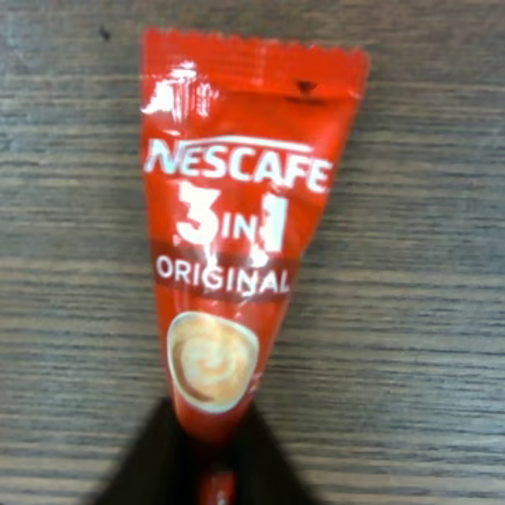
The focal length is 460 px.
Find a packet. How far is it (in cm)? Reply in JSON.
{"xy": [253, 100], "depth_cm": 7.1}
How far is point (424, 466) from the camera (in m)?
0.098
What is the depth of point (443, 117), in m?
0.079
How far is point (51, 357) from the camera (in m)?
0.096
